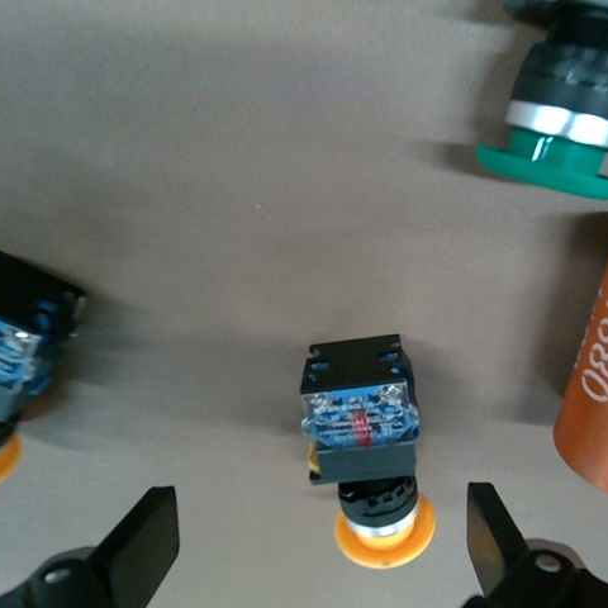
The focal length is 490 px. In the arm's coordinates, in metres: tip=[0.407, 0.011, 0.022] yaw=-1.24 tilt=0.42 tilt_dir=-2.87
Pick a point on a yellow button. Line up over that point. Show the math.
Yellow button: at (365, 451)
Going straight down, the gripper lands at: (331, 429)
Gap right in the image ≈ 0.014 m
Gap up in the image ≈ 0.019 m (as if seen from straight overhead; perspective puts the point's pixel below the landing spot)
Image right, in the arm's axes = (cos(yaw), sin(yaw)) = (cos(-1.24), sin(-1.24)) = (0.325, -0.946)
Image up, in the arm's axes = (-sin(yaw), cos(yaw)) = (0.946, 0.325)
Move = gap right × image right + gap up × image up = 0.014 × (0.325, -0.946) + 0.019 × (0.946, 0.325) = (0.023, -0.007) m
New position = tip + move = (0.407, 0.011) + (0.023, -0.007) = (0.430, 0.004) m
Distance to move = √(0.023² + (-0.007)²) = 0.024 m
Lined up to begin with (within 0.02 m)? 0.024 ≥ 0.02, so no
